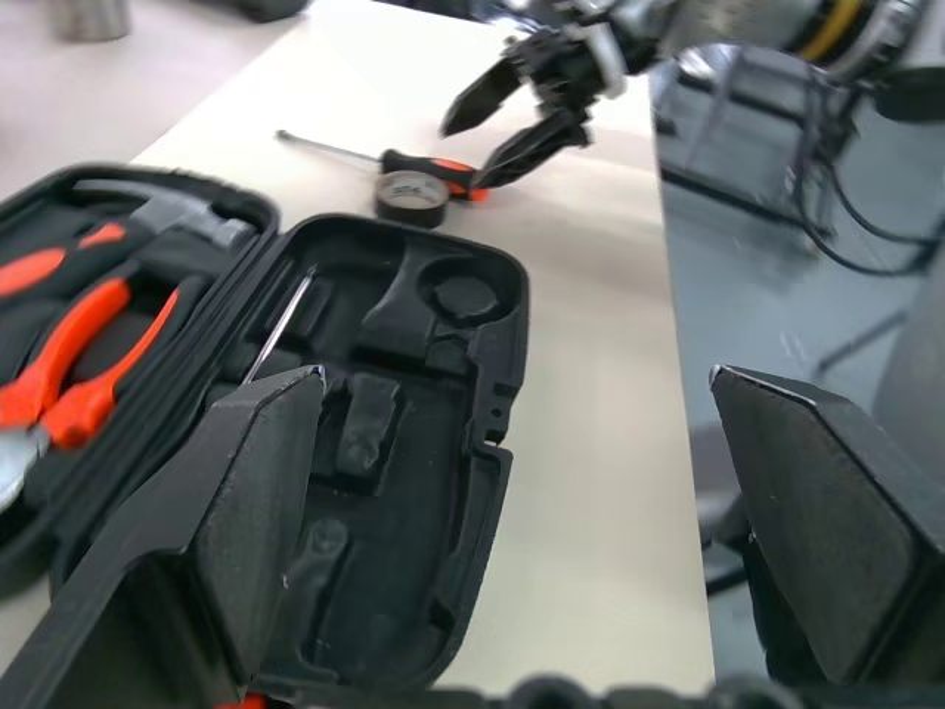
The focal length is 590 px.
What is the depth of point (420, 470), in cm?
25.1
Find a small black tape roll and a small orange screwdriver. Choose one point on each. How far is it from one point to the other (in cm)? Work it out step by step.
Small black tape roll: pixel (411, 198), depth ≈ 39.8 cm
Small orange screwdriver: pixel (454, 173), depth ≈ 41.6 cm
Offset across the image ≈ 3.7 cm
Depth offset = 41.6 − 39.8 = 1.8 cm
Total distance = √(offset across the image² + depth offset²) = √(3.7² + 1.8²) = 4.1 cm
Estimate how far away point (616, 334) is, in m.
0.35
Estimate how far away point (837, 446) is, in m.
0.07
